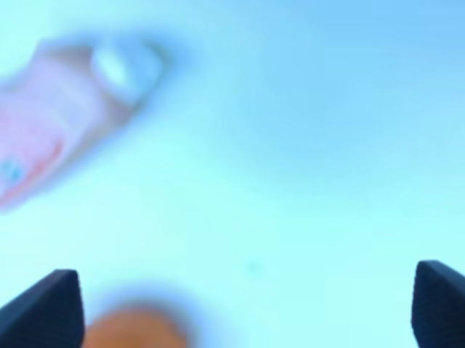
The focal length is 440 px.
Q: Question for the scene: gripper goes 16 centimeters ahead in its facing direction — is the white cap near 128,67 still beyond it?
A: No
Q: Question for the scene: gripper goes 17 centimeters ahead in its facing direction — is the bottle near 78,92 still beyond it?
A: No
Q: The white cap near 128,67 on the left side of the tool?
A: Yes
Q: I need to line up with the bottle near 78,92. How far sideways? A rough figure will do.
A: Best guess: 3 inches to the left.
